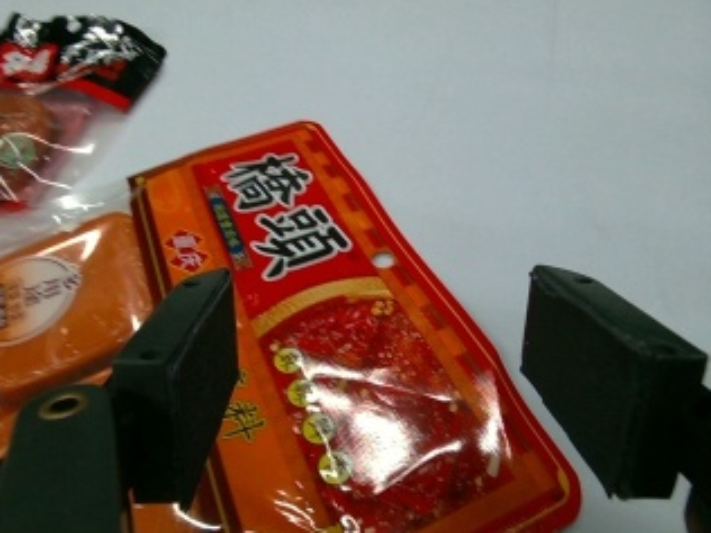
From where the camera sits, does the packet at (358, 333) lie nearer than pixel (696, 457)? No.
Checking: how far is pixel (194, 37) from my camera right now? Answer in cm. The estimated depth of pixel (194, 37) from the camera is 29.2 centimetres.
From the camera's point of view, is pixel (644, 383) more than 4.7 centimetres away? Yes.
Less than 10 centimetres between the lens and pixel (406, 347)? No.
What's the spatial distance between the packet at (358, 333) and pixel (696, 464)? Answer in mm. Straight-line distance, the packet at (358, 333) to pixel (696, 464): 93 millimetres.
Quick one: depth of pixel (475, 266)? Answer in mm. Along the camera's viewing axis, pixel (475, 266) is 167 millimetres out.
